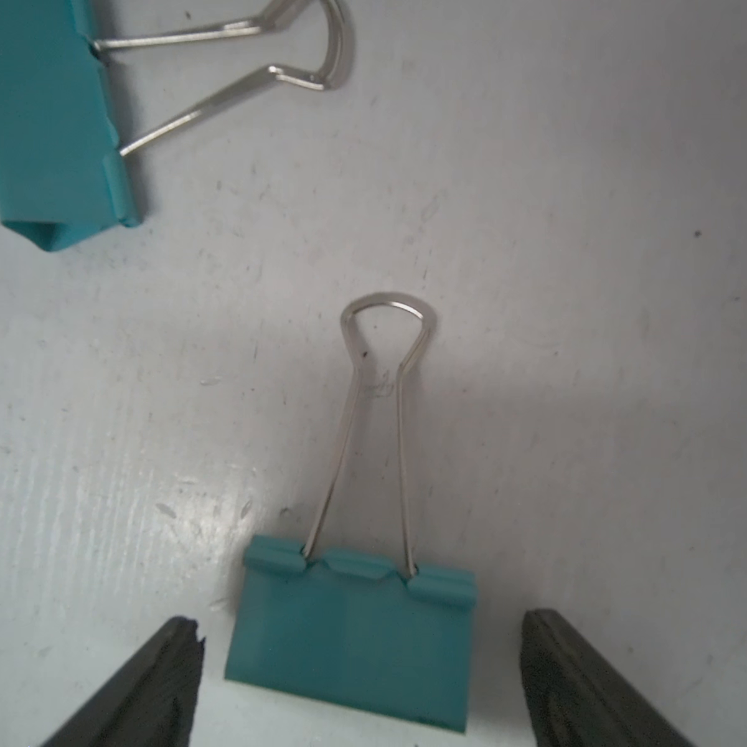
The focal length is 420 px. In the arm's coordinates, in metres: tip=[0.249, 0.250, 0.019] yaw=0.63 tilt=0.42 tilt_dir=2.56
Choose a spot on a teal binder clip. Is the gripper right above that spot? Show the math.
Teal binder clip: at (352, 641)
Where the gripper would land: (345, 629)
Offset right in the image ≈ 0.003 m
Offset up in the image ≈ 0.002 m
Image right, in the arm's axes = (cos(yaw), sin(yaw)) = (cos(0.63), sin(0.63)) = (0.808, 0.589)
Image up, in the arm's axes = (-sin(yaw), cos(yaw)) = (-0.589, 0.808)
Move = offset right × image right + offset up × image up = 0.003 × (0.808, 0.589) + 0.002 × (-0.589, 0.808) = (0.001, 0.003) m
New position = tip + move = (0.249, 0.250) + (0.001, 0.003) = (0.250, 0.253) m
Length of the move = √(0.001² + 0.003²) = 0.003 m
Lined up (within 0.02 m)? 0.003 < 0.02, so yes
